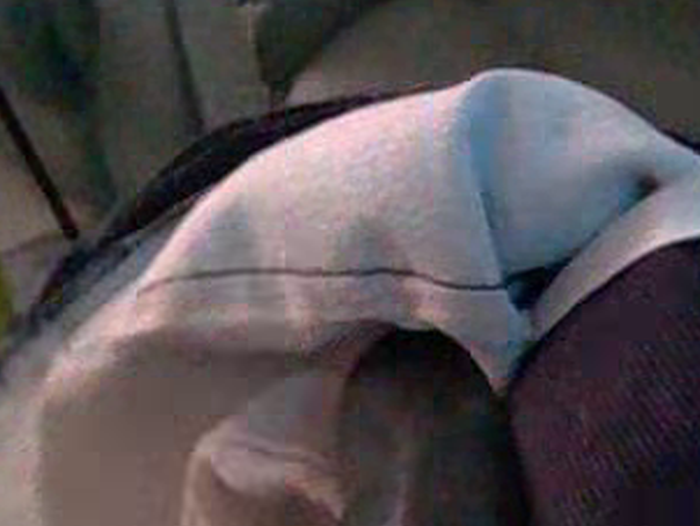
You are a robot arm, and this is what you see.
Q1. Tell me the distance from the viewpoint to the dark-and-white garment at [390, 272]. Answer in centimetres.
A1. approximately 8.2 centimetres

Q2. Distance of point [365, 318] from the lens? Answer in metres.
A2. approximately 0.084 metres

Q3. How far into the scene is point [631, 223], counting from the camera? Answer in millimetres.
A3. approximately 83 millimetres

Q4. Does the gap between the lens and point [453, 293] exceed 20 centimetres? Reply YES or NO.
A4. NO

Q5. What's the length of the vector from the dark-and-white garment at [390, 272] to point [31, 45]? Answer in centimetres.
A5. approximately 103.7 centimetres

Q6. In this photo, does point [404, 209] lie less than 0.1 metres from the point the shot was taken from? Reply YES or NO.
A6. YES

